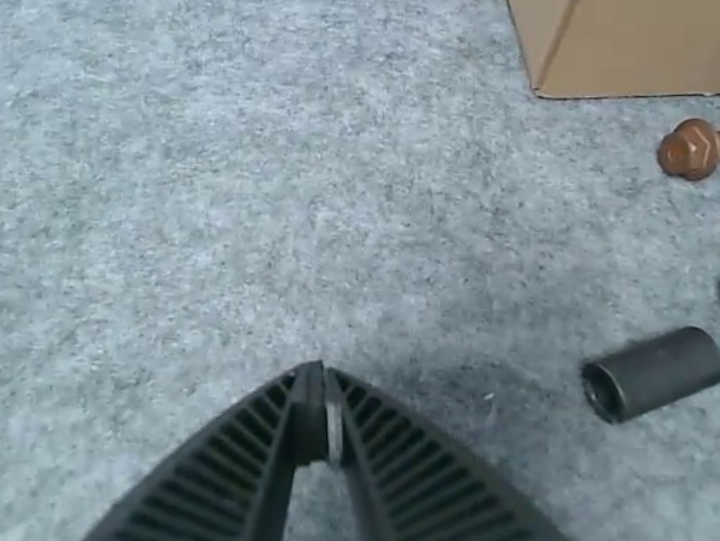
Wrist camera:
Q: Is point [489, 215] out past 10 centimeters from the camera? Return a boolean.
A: True
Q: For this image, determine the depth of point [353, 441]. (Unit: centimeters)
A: It's 10.5 centimeters away.
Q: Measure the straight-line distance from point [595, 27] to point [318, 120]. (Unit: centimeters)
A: ~9.6 centimeters
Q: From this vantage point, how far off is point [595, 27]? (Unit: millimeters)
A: It's 207 millimeters away.
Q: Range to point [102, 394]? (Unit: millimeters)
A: Depth: 177 millimeters.
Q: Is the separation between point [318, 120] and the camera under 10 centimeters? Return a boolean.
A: False
